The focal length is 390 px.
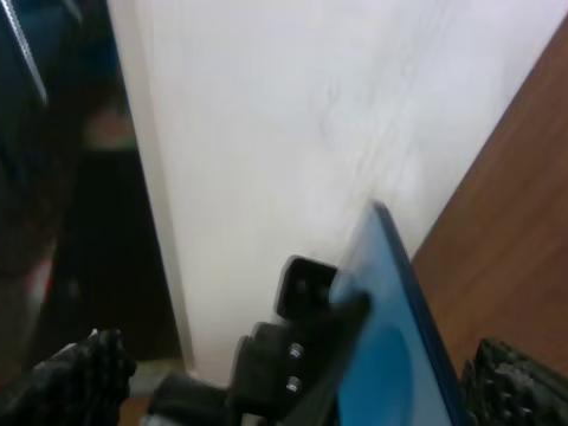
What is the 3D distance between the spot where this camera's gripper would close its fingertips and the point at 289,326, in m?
0.148

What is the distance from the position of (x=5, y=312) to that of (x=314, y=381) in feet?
7.894

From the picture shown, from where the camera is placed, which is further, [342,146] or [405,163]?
[405,163]

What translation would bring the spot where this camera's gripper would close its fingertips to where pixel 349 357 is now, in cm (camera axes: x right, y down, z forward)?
(2.8, 3.7, 9.3)

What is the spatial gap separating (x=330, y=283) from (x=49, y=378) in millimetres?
232

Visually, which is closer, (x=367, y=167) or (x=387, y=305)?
(x=387, y=305)

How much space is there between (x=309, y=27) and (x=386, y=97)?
109mm

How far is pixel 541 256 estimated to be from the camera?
14.46 inches

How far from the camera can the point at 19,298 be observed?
2.086m

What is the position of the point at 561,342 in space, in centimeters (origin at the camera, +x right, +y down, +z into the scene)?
(26.1, 12.2, 34.7)

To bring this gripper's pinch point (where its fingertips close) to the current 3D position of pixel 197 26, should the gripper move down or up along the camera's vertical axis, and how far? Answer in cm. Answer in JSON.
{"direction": "up", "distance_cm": 18.2}

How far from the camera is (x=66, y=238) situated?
1.151m

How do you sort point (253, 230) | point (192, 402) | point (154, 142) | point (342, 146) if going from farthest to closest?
point (253, 230) > point (342, 146) > point (154, 142) > point (192, 402)

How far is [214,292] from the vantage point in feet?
2.046

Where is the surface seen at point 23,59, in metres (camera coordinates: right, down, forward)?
(-1.544, -0.909, 2.327)

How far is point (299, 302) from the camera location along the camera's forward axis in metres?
0.279

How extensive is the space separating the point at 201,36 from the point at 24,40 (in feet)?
8.759

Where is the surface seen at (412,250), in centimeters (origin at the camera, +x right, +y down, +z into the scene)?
(20.6, 6.0, 60.6)

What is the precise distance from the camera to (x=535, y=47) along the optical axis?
35.5 cm

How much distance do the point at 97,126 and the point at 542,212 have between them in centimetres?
248.4

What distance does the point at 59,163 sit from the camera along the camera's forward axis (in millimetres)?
2268

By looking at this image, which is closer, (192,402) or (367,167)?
(192,402)

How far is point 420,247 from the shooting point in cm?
59.4

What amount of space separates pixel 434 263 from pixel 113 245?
961 mm

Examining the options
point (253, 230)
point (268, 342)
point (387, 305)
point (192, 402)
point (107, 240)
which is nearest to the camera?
point (387, 305)

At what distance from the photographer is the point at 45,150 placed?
226.1cm

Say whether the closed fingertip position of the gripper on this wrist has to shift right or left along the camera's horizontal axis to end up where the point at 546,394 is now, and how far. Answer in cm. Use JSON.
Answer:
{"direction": "right", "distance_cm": 4.2}
